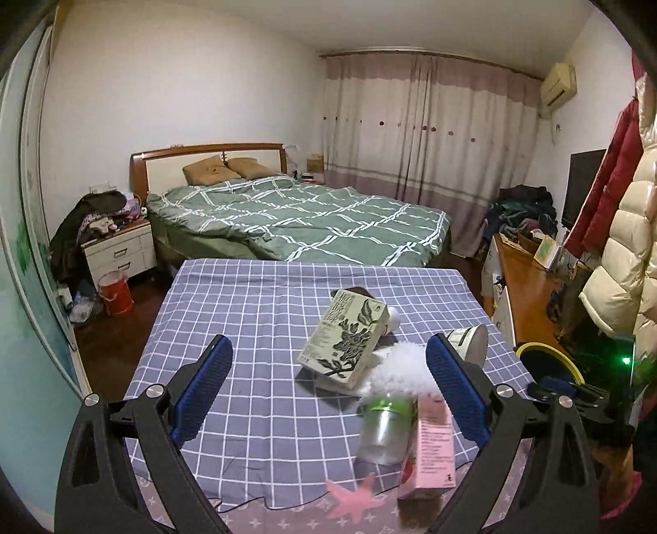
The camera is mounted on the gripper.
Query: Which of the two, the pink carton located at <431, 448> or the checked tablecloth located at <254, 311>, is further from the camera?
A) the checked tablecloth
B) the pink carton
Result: A
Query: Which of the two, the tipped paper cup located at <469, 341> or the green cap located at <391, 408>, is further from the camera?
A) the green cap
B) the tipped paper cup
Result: B
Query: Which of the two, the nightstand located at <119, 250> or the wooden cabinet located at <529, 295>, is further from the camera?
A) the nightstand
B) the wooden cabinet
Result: A
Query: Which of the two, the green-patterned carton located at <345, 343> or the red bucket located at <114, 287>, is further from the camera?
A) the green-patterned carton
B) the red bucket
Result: B
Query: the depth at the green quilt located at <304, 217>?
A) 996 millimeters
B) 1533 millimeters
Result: B
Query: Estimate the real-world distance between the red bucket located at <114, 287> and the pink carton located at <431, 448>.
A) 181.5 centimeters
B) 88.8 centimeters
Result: A
